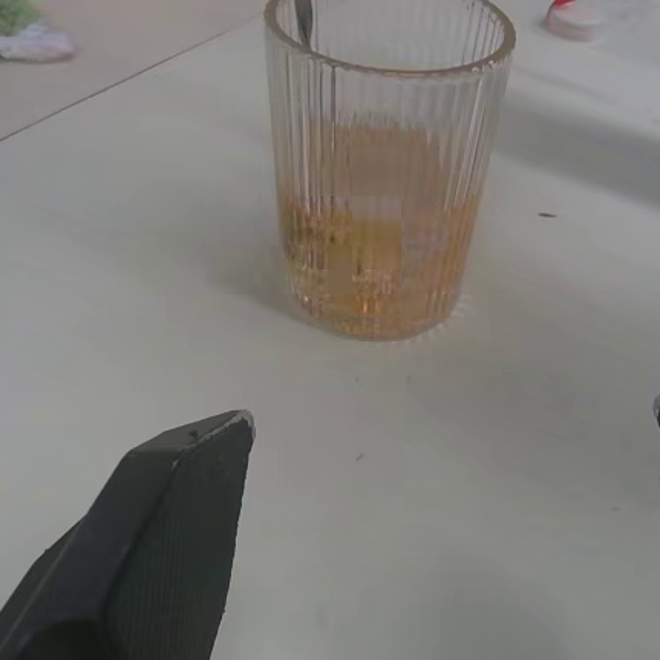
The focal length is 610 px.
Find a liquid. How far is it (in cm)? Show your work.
Position in the image: (375, 230)
Edge pixels: (284, 232), (470, 232)
Size in the image = 470 - 284 = 186 px
Physical size ≈ 6.1 cm
Depth = focal length · physical size / size in the image = 610 · 6.1 / 186 = 20.0 cm
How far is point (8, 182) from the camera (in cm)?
24.7
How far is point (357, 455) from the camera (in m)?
0.173
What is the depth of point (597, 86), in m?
0.345
